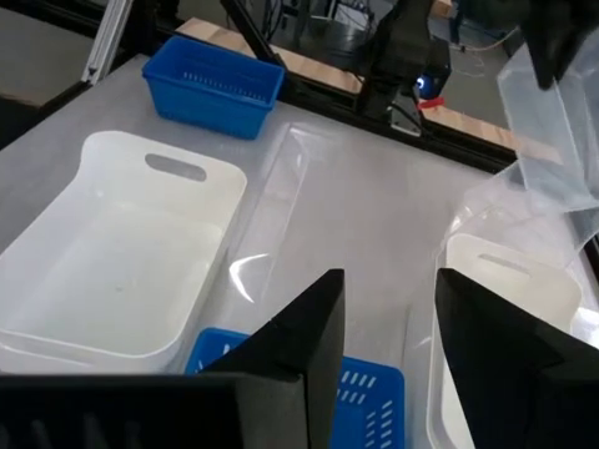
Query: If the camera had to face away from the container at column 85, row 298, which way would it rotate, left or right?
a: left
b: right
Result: b
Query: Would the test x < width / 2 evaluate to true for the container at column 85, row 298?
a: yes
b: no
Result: a
